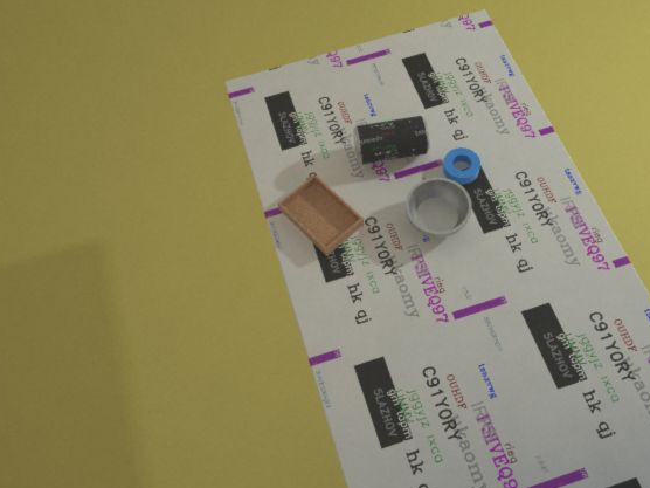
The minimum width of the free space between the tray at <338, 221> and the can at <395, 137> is 6.9 cm.
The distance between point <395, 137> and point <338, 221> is 17.0 cm.
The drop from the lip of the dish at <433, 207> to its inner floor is 3.4 cm.
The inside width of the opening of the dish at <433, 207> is 9.7 cm.
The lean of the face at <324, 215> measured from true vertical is 90°.
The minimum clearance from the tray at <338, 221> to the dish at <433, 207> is 7.0 cm.
